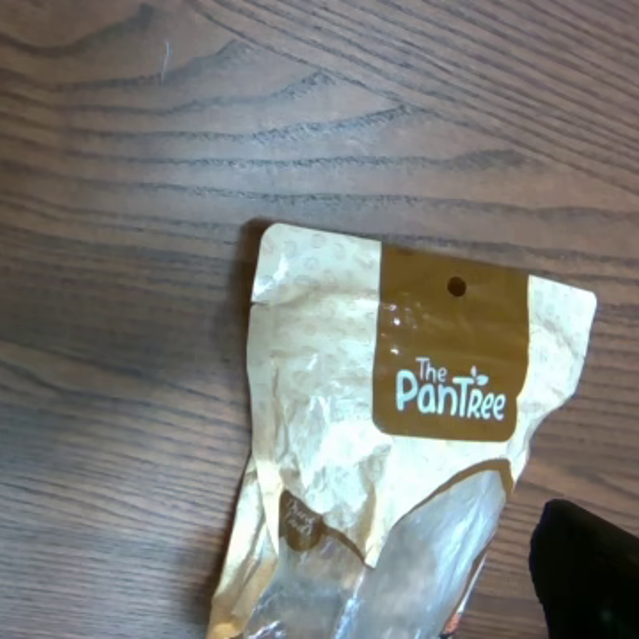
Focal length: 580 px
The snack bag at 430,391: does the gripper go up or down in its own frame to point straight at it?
down
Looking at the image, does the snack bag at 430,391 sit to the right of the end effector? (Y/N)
Y
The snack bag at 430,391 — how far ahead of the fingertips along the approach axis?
10.0 centimeters
